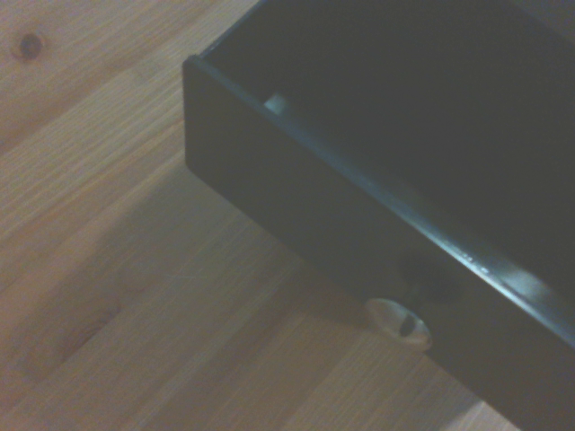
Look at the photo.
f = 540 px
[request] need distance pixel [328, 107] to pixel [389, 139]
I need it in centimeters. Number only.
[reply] 3.9
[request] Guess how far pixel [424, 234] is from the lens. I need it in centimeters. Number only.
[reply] 18.9
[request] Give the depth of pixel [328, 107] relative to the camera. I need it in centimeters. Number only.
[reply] 30.8
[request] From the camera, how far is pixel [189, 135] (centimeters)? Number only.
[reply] 24.6
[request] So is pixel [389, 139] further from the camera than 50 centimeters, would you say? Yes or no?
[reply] no
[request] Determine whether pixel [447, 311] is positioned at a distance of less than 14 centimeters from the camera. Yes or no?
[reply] no
